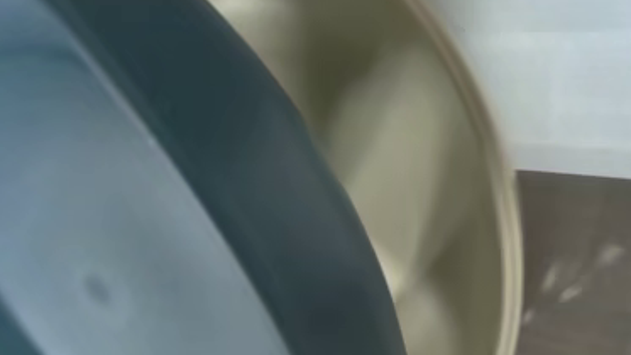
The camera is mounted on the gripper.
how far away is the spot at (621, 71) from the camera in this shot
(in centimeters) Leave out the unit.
15.3

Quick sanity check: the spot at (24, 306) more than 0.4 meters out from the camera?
No.

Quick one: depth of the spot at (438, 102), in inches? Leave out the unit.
7.3

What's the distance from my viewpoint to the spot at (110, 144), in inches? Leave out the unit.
4.5

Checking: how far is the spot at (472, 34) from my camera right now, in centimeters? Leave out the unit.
17.7

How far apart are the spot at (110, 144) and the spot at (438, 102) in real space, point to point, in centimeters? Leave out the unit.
11.0

